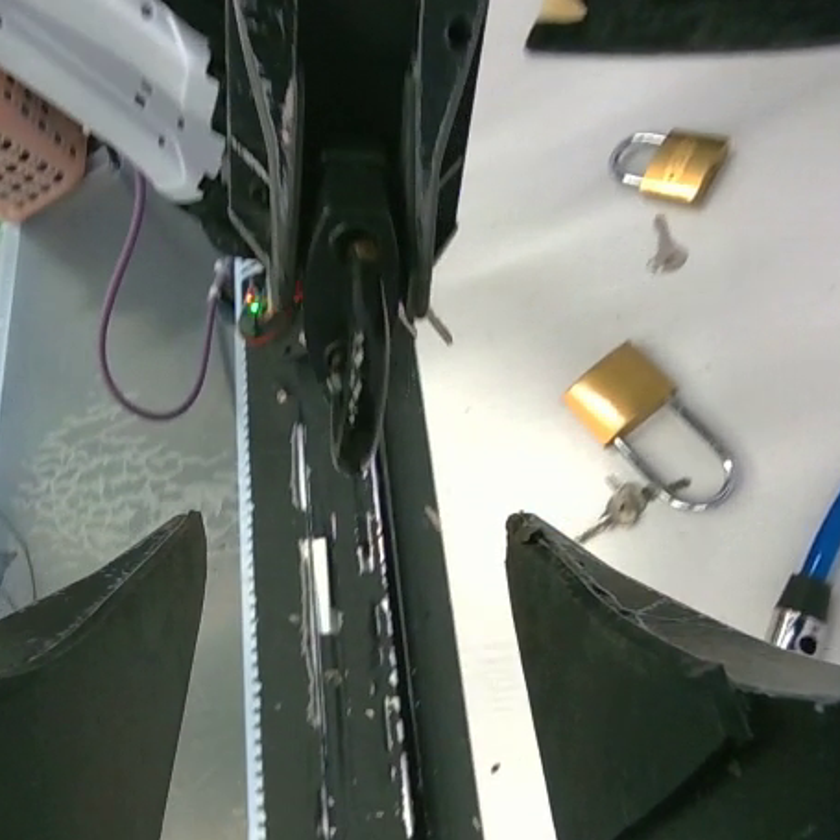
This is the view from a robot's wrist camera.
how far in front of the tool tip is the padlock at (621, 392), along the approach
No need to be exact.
227 mm in the pointing direction.
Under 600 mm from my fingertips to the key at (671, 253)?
yes
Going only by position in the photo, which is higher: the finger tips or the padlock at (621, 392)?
In the photo, the padlock at (621, 392) appears higher than the finger tips.
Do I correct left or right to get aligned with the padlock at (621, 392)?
Right for the padlock at (621, 392).
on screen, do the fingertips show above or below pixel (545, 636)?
The fingertips appear above pixel (545, 636) in the image.
